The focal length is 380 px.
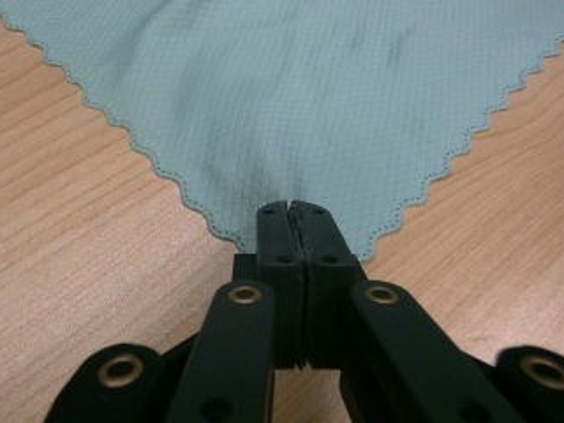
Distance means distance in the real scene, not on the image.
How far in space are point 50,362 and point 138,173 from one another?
61 millimetres

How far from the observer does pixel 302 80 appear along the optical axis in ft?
0.481

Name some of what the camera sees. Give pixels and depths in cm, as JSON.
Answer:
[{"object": "cloth", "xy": [302, 97], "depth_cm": 14.3}]

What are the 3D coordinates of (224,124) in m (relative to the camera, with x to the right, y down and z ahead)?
(-0.021, -0.031, 0.135)

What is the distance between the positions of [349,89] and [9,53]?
134 millimetres

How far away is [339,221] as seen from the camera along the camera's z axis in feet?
0.399

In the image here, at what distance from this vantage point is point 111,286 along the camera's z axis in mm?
106

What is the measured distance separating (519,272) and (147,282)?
0.360 feet

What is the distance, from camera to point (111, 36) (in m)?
0.150

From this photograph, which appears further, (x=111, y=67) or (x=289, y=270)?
(x=111, y=67)

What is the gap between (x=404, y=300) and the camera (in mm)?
70

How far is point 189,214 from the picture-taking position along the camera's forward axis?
0.118m

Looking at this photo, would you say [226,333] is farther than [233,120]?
No

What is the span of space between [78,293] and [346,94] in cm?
11.3

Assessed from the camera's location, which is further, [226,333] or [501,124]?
[501,124]

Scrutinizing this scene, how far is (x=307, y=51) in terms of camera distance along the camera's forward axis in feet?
0.503

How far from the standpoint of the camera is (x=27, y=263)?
107 millimetres

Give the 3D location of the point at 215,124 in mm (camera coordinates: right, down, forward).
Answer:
(-24, -31, 134)
